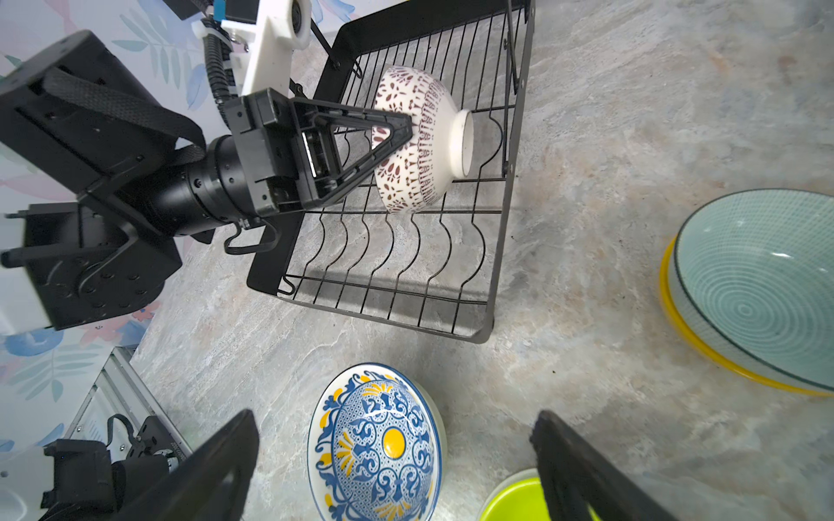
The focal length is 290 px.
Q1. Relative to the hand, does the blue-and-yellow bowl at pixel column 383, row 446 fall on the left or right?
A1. left

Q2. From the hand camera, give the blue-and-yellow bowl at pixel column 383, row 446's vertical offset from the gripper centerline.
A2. down 18cm

